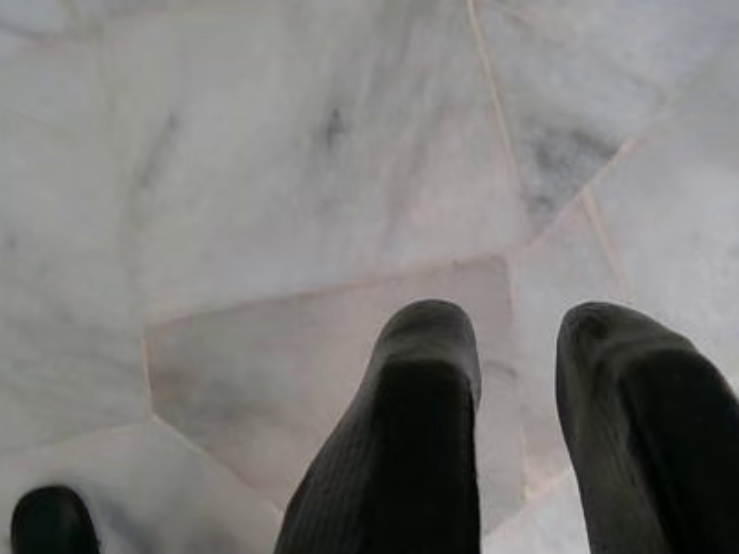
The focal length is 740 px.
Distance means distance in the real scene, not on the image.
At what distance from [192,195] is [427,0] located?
1.006ft

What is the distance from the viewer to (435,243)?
70.4 cm

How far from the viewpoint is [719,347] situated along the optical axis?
66.5 centimetres

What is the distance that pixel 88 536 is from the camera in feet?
2.19

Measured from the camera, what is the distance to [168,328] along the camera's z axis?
2.331ft

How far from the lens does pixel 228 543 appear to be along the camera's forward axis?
2.185 feet

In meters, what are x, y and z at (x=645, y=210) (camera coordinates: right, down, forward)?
(0.263, -0.063, 0.694)

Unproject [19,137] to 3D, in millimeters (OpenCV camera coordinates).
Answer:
(-352, -140, 766)

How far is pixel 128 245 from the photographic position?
2.397 ft

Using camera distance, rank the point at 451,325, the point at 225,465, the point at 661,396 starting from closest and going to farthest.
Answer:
the point at 661,396 → the point at 451,325 → the point at 225,465

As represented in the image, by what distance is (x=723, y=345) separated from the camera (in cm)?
66.5

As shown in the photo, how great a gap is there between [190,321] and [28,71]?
0.32 m

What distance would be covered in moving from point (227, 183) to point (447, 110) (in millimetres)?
228

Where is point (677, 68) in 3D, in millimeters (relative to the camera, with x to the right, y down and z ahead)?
(305, -206, 720)

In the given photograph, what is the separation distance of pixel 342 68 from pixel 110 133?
9.49 inches

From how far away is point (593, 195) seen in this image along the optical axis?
700mm

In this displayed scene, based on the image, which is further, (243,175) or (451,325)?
(243,175)

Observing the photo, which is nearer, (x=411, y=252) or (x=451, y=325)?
(x=451, y=325)

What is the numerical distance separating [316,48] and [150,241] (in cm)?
25.3

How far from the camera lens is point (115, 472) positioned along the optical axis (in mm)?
688

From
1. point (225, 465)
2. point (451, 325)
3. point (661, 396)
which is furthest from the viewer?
point (225, 465)

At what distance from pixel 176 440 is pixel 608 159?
19.21 inches

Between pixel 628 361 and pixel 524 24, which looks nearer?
pixel 628 361
